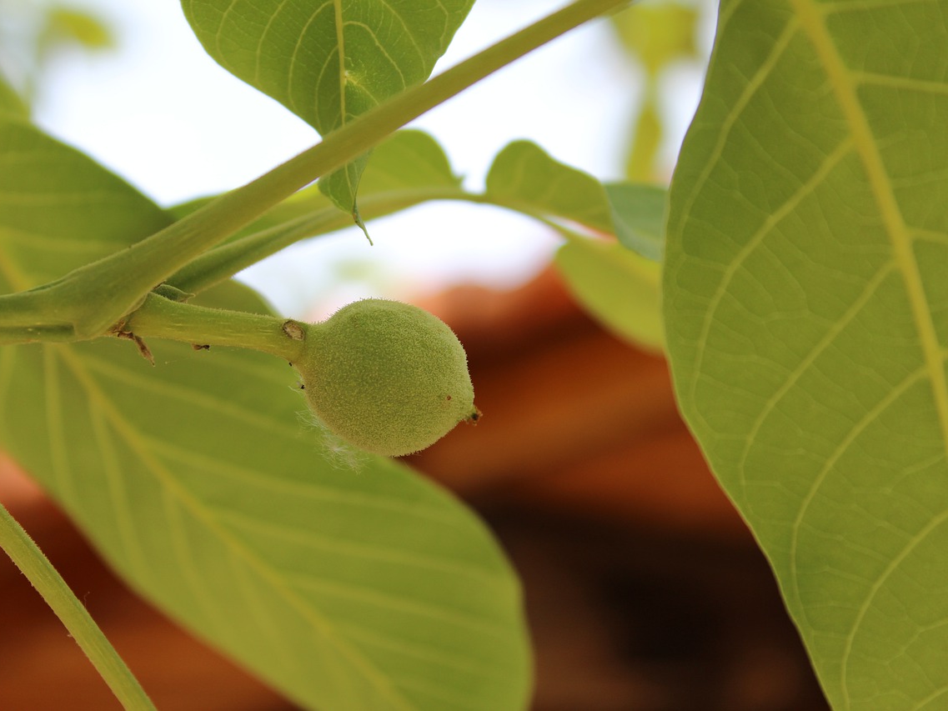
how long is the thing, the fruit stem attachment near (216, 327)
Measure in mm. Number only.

18

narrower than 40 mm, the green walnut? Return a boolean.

True

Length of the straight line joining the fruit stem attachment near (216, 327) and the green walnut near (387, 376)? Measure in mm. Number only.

19

